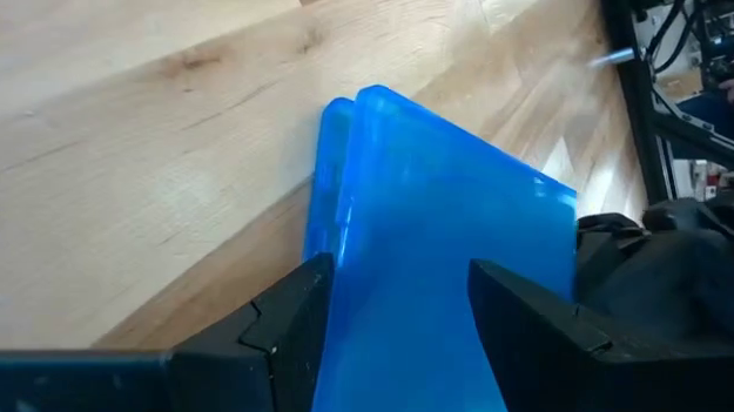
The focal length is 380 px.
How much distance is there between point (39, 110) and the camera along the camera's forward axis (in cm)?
6.7

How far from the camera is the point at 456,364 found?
134mm

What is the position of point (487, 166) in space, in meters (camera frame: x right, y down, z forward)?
(0.044, -0.015, 0.139)

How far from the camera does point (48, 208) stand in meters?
0.067

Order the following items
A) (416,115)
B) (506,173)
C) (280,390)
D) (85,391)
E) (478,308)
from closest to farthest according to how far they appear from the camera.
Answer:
(85,391), (280,390), (478,308), (416,115), (506,173)

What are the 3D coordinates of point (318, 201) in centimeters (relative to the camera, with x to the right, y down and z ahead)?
(-1.4, -0.1, 11.0)

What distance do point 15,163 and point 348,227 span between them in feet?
0.227

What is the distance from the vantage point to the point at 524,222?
0.500 feet

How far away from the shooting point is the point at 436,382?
0.129 m

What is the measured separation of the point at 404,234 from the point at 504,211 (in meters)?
0.049

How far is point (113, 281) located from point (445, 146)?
0.325 ft

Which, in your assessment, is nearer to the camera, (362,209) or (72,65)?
(72,65)

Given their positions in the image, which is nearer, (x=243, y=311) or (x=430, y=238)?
(x=243, y=311)

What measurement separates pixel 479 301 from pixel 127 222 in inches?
3.25

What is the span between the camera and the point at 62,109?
0.069m

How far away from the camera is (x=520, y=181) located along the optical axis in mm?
151

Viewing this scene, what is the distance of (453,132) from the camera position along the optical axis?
129 mm

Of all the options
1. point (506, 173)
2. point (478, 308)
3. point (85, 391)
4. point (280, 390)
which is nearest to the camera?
point (85, 391)

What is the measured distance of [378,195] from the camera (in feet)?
0.369

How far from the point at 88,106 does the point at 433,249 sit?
0.098m

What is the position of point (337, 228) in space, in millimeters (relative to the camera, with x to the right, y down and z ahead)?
(-8, 6, 105)
